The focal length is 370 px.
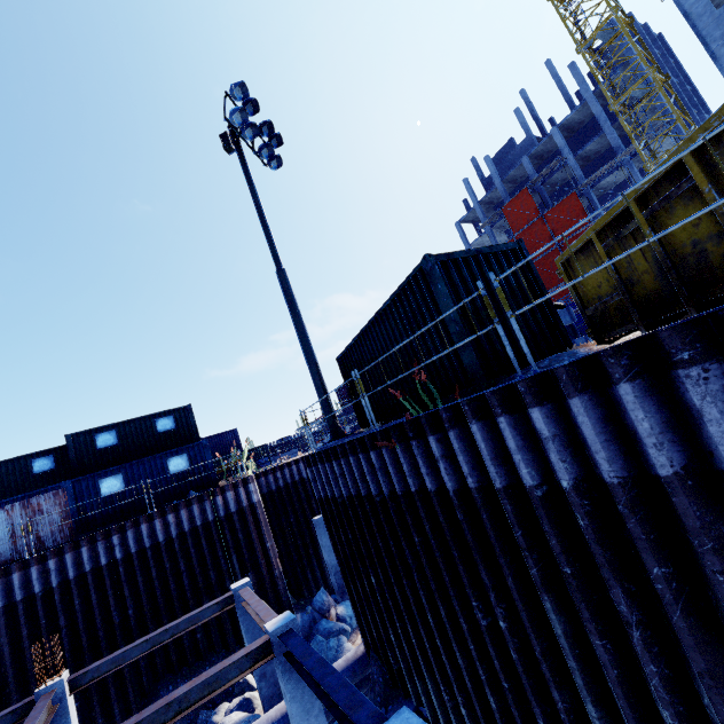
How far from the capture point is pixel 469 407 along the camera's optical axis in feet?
16.7

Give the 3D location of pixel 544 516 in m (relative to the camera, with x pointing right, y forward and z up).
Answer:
(2.21, 4.43, -1.86)

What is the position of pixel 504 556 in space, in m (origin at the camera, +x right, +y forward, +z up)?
(2.00, 5.14, -2.72)

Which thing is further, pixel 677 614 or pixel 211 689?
pixel 211 689

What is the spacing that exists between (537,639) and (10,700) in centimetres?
1740

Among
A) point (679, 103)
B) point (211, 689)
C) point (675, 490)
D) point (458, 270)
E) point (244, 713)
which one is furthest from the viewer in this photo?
point (679, 103)

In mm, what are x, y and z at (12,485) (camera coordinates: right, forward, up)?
(-18346, 19252, -6458)

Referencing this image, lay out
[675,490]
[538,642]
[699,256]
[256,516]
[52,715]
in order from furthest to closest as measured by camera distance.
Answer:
[256,516] > [52,715] > [538,642] > [699,256] > [675,490]

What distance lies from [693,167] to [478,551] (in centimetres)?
543

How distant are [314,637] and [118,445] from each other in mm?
14123

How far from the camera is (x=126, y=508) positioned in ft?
56.4

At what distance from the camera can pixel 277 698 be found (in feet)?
38.0

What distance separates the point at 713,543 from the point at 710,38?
1912cm

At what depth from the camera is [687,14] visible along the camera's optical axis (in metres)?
13.6

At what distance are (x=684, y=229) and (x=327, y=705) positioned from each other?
821cm

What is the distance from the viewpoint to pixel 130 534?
49.0 ft

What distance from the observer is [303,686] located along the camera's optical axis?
7780mm

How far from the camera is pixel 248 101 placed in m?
11.8

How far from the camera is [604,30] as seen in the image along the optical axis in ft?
80.3

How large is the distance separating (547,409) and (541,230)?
44298 millimetres

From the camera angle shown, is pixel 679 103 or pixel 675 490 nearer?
pixel 675 490

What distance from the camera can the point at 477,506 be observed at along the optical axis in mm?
5557

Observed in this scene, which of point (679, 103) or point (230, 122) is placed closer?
point (230, 122)
